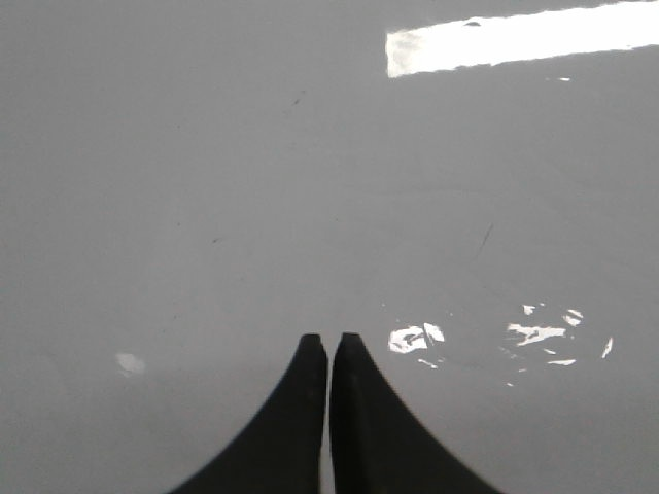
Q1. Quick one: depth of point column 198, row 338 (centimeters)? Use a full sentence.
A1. Along the camera's viewing axis, point column 198, row 338 is 20.2 cm out.

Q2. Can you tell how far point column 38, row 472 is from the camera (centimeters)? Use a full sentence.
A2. The z-distance from the camera to point column 38, row 472 is 19.1 cm.

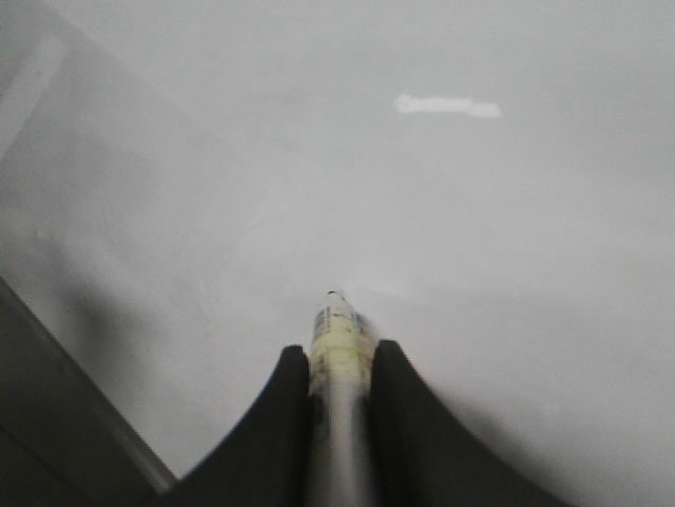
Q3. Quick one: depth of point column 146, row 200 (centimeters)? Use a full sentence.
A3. Along the camera's viewing axis, point column 146, row 200 is 32.3 cm out.

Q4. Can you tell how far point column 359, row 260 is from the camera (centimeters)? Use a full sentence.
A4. The z-distance from the camera to point column 359, row 260 is 19.8 cm.

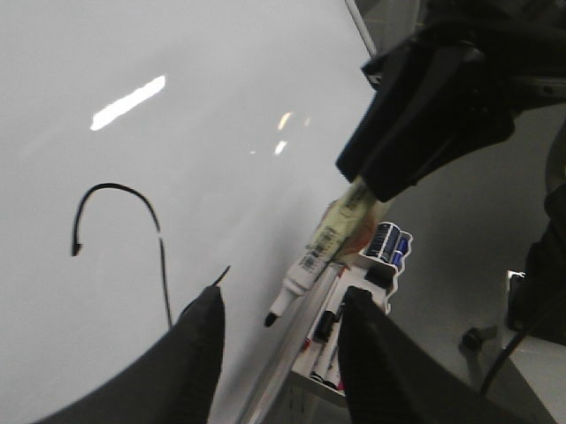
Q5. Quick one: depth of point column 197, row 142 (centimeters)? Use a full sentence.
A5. Along the camera's viewing axis, point column 197, row 142 is 29.7 cm out.

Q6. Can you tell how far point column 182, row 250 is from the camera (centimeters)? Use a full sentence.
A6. The z-distance from the camera to point column 182, row 250 is 26.7 cm.

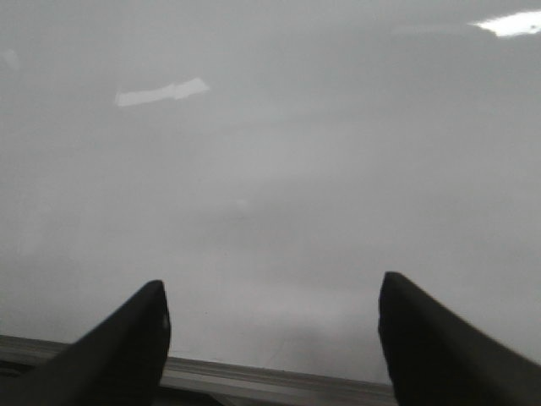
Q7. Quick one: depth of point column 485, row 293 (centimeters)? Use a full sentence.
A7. Along the camera's viewing axis, point column 485, row 293 is 19.9 cm out.

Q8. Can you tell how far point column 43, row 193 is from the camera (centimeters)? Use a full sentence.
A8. The z-distance from the camera to point column 43, row 193 is 28.6 cm.

